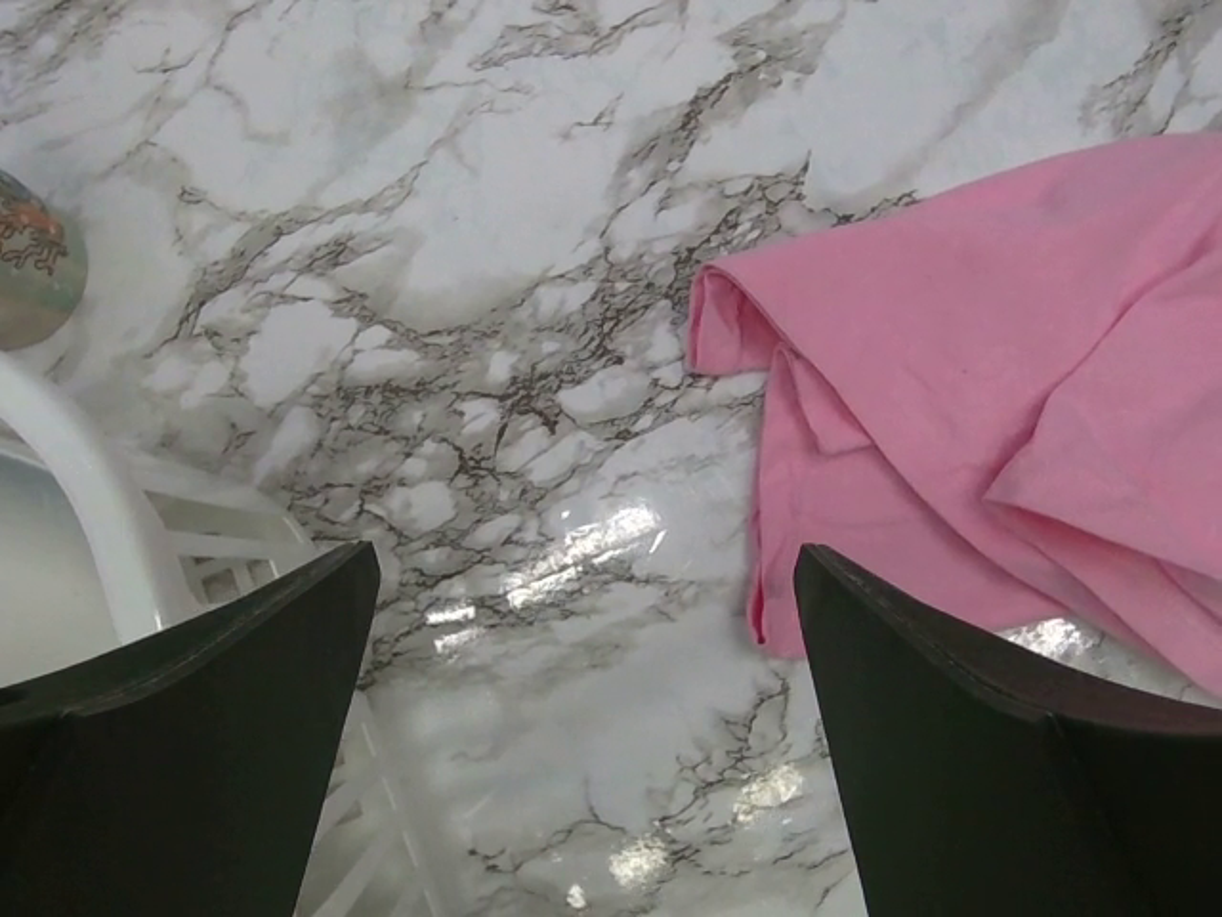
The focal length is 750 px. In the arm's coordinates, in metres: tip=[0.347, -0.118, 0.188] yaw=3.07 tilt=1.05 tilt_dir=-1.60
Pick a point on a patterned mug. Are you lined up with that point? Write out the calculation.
Patterned mug: pixel (44, 266)
Where the gripper would land, going straight down: (634, 580)
Gap right in the picture ≈ -0.261 m
Gap up in the picture ≈ 0.141 m
Picture right, in the arm's axes = (cos(yaw), sin(yaw)) = (cos(3.07), sin(3.07)) = (-0.997, 0.072)
Picture up, in the arm's axes = (-sin(yaw), cos(yaw)) = (-0.072, -0.997)
Move = gap right × picture right + gap up × picture up = -0.261 × (-0.997, 0.072) + 0.141 × (-0.072, -0.997) = (0.250, -0.159) m
New position = tip + move = (0.347, -0.118) + (0.250, -0.159) = (0.597, -0.277) m
Length of the move = √(0.250² + (-0.159)²) = 0.296 m
Lined up (within 0.02 m)? 0.296 ≥ 0.02, so no
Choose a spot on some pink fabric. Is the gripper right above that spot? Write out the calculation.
Pink fabric: pixel (995, 354)
Where the gripper would land, going straight down: (634, 580)
Gap right in the picture ≈ 0.146 m
Gap up in the picture ≈ 0.088 m
Picture right, in the arm's axes = (cos(yaw), sin(yaw)) = (cos(3.07), sin(3.07)) = (-0.997, 0.072)
Picture up, in the arm's axes = (-sin(yaw), cos(yaw)) = (-0.072, -0.997)
Move = gap right × picture right + gap up × picture up = 0.146 × (-0.997, 0.072) + 0.088 × (-0.072, -0.997) = (-0.152, -0.077) m
New position = tip + move = (0.347, -0.118) + (-0.152, -0.077) = (0.195, -0.195) m
Length of the move = √((-0.152)² + (-0.077)²) = 0.170 m
Lined up (within 0.02 m)? 0.170 ≥ 0.02, so no
